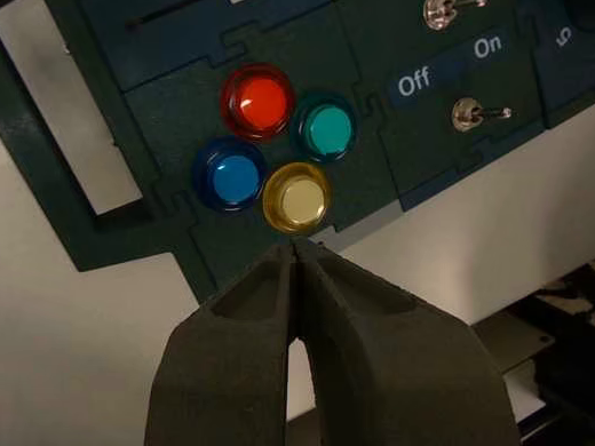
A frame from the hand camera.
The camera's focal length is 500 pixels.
[request] With image x growing to the right, if the target is the teal-green button at column 327, row 122 and the gripper is at the blue button at column 236, row 172, is the error (target x minus gripper x) positive or negative?
[reply] Positive.
[request] Knock the teal-green button at column 327, row 122 into the blue button at column 236, row 172: which way does the blue button at column 236, row 172 go on camera, right or left?
[reply] Left.
[request] If a scanner read this picture from top to bottom, which of the blue button at column 236, row 172 or the red button at column 256, row 94 would get scanned last?
[reply] The blue button.
